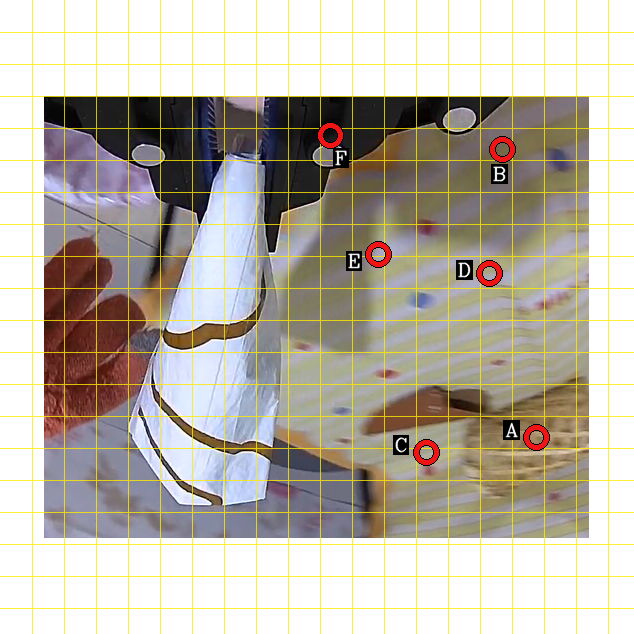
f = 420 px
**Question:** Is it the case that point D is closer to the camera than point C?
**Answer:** Yes.

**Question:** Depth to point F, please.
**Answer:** Around 7.4 centimetres.

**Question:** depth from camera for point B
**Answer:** Around 20.2 centimetres.

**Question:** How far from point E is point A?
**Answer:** Around 23.4 centimetres.

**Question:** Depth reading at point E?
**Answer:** Around 24.8 centimetres.

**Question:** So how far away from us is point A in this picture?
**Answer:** Around 33.4 centimetres.

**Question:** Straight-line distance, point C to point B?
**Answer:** Around 40.2 centimetres.

